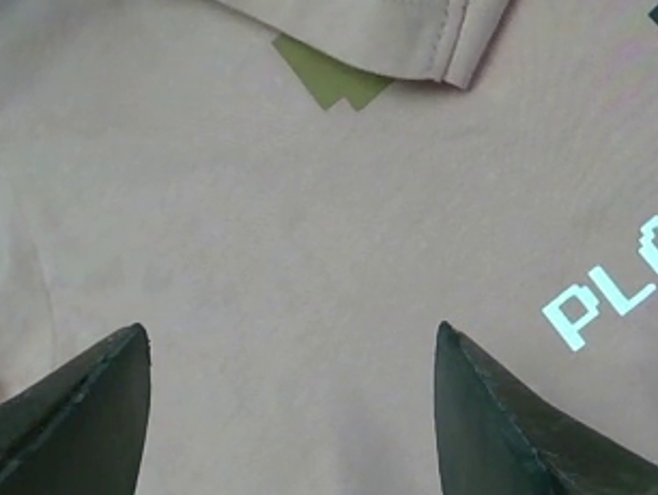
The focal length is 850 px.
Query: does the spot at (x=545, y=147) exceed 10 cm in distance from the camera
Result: yes
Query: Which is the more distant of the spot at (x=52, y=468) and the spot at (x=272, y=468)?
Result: the spot at (x=272, y=468)
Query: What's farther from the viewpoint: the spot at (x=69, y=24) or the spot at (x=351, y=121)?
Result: the spot at (x=69, y=24)
